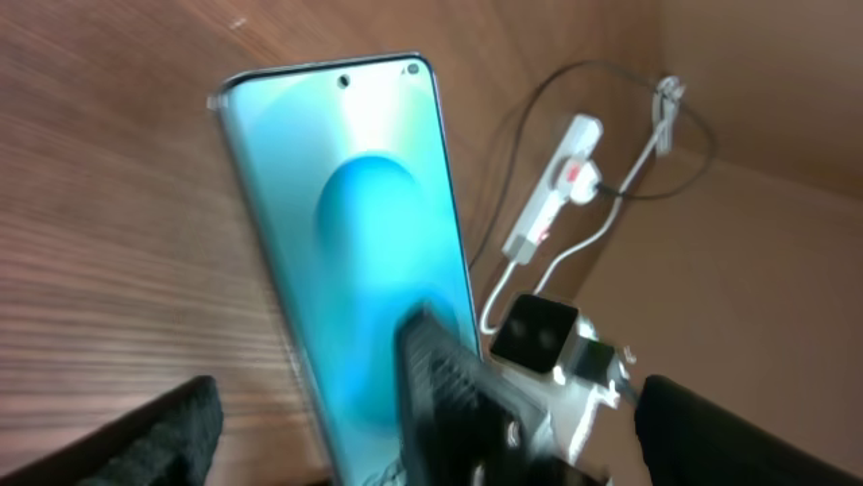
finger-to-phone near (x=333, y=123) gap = 7.2 centimeters
